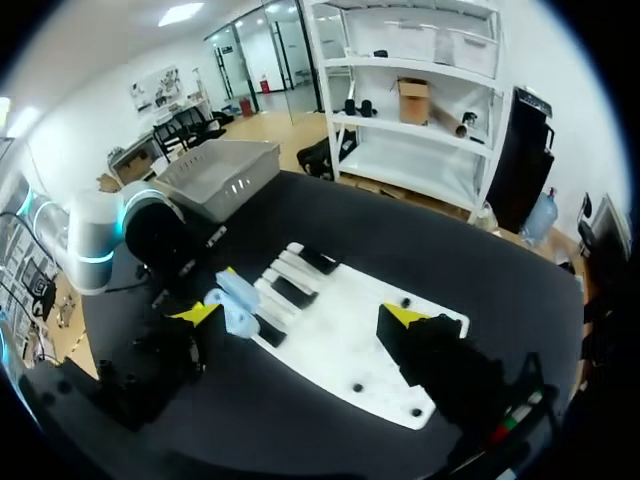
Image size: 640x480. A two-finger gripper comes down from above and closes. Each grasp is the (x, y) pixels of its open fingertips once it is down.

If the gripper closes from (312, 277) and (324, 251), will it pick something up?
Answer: Yes

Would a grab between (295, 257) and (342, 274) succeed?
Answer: Yes

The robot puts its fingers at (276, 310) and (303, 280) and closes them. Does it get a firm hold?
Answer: Yes

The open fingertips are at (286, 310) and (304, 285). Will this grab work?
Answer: Yes

